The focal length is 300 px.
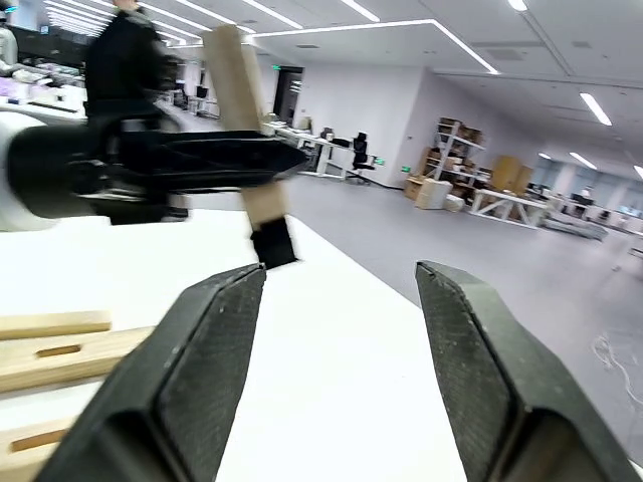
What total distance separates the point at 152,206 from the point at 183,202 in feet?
0.057

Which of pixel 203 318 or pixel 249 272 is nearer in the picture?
pixel 203 318

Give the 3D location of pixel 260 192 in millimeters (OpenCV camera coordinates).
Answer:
(-43, -38, 180)

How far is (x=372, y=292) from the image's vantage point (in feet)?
1.872

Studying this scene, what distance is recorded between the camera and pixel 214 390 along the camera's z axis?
0.223ft

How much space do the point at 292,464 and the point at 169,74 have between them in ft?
0.975

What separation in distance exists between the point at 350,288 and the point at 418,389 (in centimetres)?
23.1

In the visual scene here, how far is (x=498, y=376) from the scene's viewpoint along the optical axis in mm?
54

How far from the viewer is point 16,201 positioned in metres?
0.172

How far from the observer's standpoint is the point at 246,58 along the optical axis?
167 mm

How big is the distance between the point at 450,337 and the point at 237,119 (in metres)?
0.160

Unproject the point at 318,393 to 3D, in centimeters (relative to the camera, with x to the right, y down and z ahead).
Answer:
(-1.5, 14.7, 32.6)

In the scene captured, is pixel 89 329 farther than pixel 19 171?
Yes

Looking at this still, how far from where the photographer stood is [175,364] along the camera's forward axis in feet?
0.181

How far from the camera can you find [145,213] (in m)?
0.175

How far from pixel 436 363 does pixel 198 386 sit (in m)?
0.062

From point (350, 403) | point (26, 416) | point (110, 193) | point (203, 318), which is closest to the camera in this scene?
point (203, 318)

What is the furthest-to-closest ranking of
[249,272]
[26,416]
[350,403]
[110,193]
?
1. [350,403]
2. [26,416]
3. [110,193]
4. [249,272]

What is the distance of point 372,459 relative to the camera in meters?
0.271

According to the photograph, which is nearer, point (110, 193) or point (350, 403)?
point (110, 193)

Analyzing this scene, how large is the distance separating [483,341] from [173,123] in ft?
0.681

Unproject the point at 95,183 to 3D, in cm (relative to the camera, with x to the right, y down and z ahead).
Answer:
(-12.5, -3.8, 16.1)

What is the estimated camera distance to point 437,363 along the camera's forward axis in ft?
0.278
